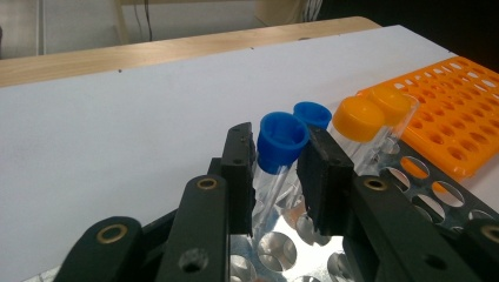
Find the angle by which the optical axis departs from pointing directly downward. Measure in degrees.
44 degrees
